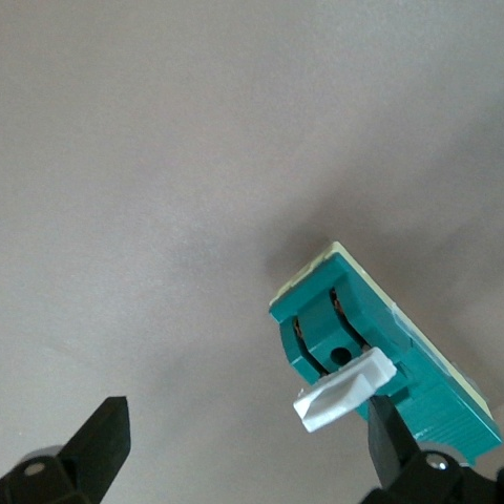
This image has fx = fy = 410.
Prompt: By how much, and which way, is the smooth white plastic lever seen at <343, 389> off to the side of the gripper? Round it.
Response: Something like 4 cm to the right.

